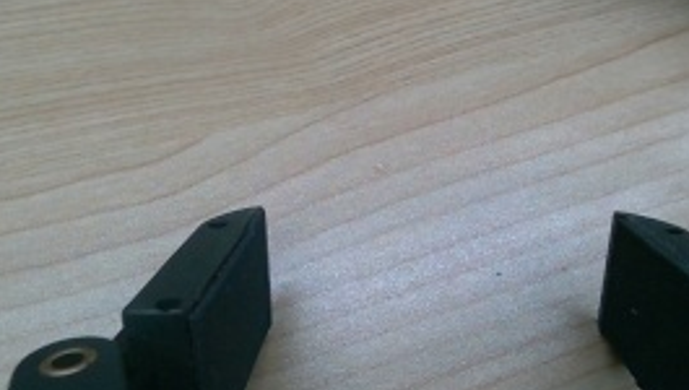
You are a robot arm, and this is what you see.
Estimate how far from the lens the point at x=601, y=237 is. A rough figure will do. Answer in a sentence.
The point at x=601, y=237 appears at a camera distance of 5 in.
Compute the depth of the point at x=94, y=243 in camera coordinates. A rough figure will do. Answer in a sentence.
The z-distance from the camera to the point at x=94, y=243 is 5 in.
Give me the range from the camera to the point at x=263, y=204. A rough figure will do. Answer in a sentence.
From the lens, the point at x=263, y=204 is about 5 in away.
Tell me the distance from the viewpoint to the point at x=289, y=102. A rough figure will do. Answer in a sentence.
In camera coordinates, the point at x=289, y=102 has a depth of 6 in.
farther from camera: the point at x=136, y=58 or the point at x=445, y=341? Answer in a sentence.
Given the point at x=136, y=58 and the point at x=445, y=341, the farther one from the lens is the point at x=136, y=58.
